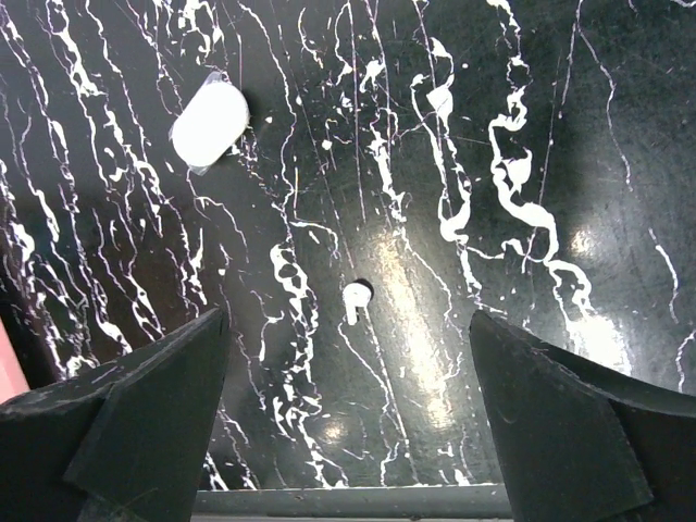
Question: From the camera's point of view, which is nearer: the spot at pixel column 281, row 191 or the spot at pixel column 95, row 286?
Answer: the spot at pixel column 281, row 191

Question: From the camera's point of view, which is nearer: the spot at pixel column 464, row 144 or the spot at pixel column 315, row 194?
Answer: the spot at pixel column 464, row 144

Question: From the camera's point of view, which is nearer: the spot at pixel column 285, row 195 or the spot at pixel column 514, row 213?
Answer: the spot at pixel column 514, row 213

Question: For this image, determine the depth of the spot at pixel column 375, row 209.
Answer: ~28.5 centimetres

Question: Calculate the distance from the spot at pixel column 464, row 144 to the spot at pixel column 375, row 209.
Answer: ~6.9 centimetres

